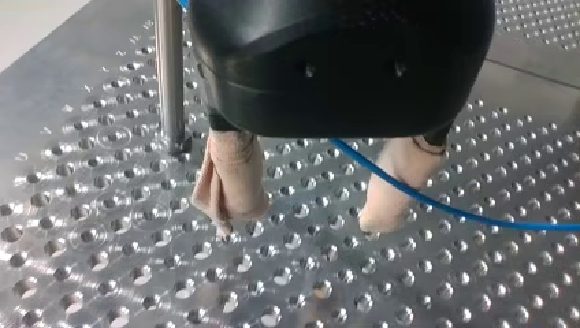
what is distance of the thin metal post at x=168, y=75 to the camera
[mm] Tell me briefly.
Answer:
Along the camera's viewing axis, the thin metal post at x=168, y=75 is 198 mm out.
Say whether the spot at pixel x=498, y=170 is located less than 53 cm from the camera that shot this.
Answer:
Yes.
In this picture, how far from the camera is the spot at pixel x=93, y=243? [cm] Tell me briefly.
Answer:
The distance from the camera to the spot at pixel x=93, y=243 is 19.1 cm.
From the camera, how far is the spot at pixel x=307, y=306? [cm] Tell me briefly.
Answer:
The estimated depth of the spot at pixel x=307, y=306 from the camera is 19.1 cm.
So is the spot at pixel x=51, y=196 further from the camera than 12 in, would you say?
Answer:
No.
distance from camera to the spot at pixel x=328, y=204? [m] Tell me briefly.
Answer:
In this image, the depth of the spot at pixel x=328, y=204 is roughly 0.231 m.
